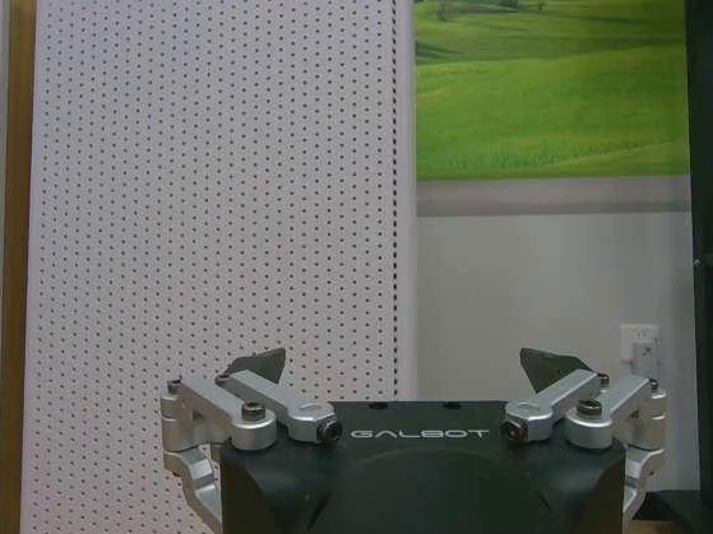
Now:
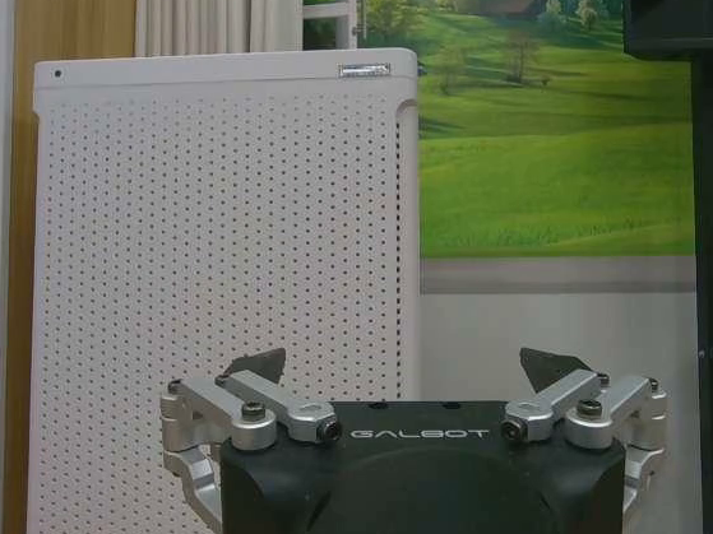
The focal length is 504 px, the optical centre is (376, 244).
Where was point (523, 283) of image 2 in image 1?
[520, 204]
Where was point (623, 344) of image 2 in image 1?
[619, 264]
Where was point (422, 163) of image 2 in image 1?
[419, 86]
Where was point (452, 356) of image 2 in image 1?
[449, 278]
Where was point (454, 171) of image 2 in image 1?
[451, 95]
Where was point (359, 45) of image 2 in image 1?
out of view
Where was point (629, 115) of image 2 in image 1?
[623, 37]
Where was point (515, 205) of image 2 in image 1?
[512, 128]
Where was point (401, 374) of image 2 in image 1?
[398, 233]
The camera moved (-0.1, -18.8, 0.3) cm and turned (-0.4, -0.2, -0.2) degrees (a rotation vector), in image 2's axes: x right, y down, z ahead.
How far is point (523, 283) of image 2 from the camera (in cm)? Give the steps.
Match in image 1: (520, 204)
Lens distortion: small
Without the rotation = (520, 204) rotated by (0.4, 0.2, 0.2) degrees = (522, 201)
Disparity in y = 201 - 283 = -82 px
Pixels from centre = 201 - 244 = -43 px
Depth = (focal length * move down - pixels from centre * move ahead) / disparity = (504 * (-18.8) - (-43) * 0.3) / (-82) = (-9475.2 - (-12.9)) / (-82) = -9462.3 / (-82) = 115.4 cm
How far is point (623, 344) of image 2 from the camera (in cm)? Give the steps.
Match in image 1: (619, 264)
Lens distortion: small
Without the rotation = (619, 264) rotated by (0.4, 0.2, 0.2) degrees = (621, 261)
Disparity in y = 261 - 344 = -83 px
Pixels from centre = 261 - 244 = 17 px
Depth = (focal length * move down - pixels from centre * move ahead) / disparity = (504 * (-18.8) - 17 * 0.3) / (-83) = (-9475.2 - 5.1) / (-83) = -9480.3 / (-83) = 114.2 cm
